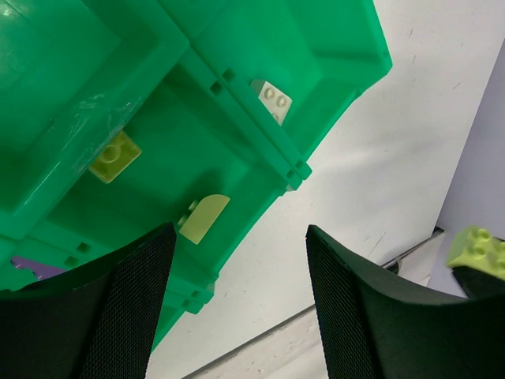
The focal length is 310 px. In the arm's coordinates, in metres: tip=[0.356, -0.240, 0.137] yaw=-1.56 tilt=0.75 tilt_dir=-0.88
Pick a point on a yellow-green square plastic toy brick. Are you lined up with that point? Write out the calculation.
Yellow-green square plastic toy brick: pixel (476, 250)
Going straight down, the gripper lands at: (151, 157)
Gap right in the picture ≈ 0.147 m
Gap up in the picture ≈ -0.040 m
Picture right, in the arm's axes = (cos(yaw), sin(yaw)) = (cos(-1.56), sin(-1.56)) = (0.011, -1.000)
Picture up, in the arm's axes = (-sin(yaw), cos(yaw)) = (1.000, 0.011)
Move = gap right × picture right + gap up × picture up = 0.147 × (0.011, -1.000) + (-0.040) × (1.000, 0.011) = (-0.038, -0.147) m
New position = tip + move = (0.356, -0.240) + (-0.038, -0.147) = (0.318, -0.387) m
Length of the move = √((-0.038)² + (-0.147)²) = 0.152 m
Lined up (within 0.02 m)? 0.152 ≥ 0.02, so no
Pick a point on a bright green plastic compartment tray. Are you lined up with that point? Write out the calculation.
Bright green plastic compartment tray: pixel (162, 71)
Going straight down, the gripper lands at: (151, 157)
Gap right in the picture ≈ -0.015 m, ignoring height (the point only appears right of the landing spot because of the viewpoint)
Gap up in the picture ≈ 0.069 m
Picture right, in the arm's axes = (cos(yaw), sin(yaw)) = (cos(-1.56), sin(-1.56)) = (0.011, -1.000)
Picture up, in the arm's axes = (-sin(yaw), cos(yaw)) = (1.000, 0.011)
Move = gap right × picture right + gap up × picture up = -0.015 × (0.011, -1.000) + 0.069 × (1.000, 0.011) = (0.069, 0.016) m
New position = tip + move = (0.356, -0.240) + (0.069, 0.016) = (0.425, -0.224) m
Length of the move = √(0.069² + 0.016²) = 0.071 m
Lined up (within 0.02 m)? 0.071 ≥ 0.02, so no
